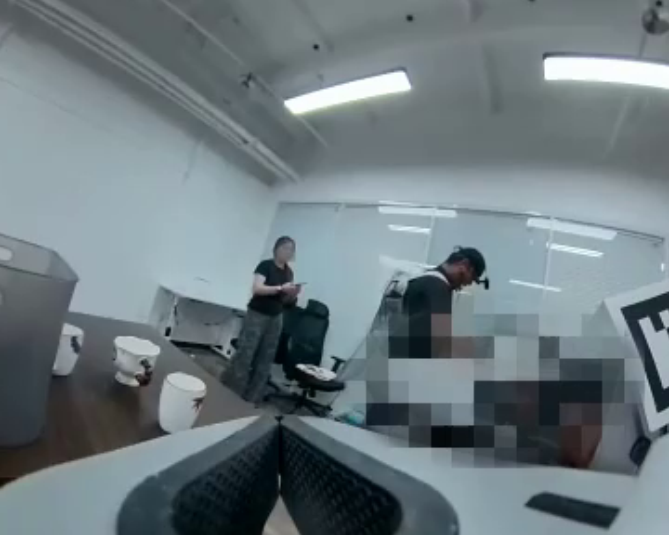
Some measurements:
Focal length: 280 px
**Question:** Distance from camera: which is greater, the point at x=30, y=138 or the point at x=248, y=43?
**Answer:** point at x=248, y=43

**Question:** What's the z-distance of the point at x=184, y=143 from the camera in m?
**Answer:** 2.85

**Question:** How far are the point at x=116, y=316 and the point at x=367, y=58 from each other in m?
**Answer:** 3.78

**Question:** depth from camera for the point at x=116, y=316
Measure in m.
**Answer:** 2.42

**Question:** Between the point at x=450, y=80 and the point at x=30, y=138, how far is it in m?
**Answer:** 4.12

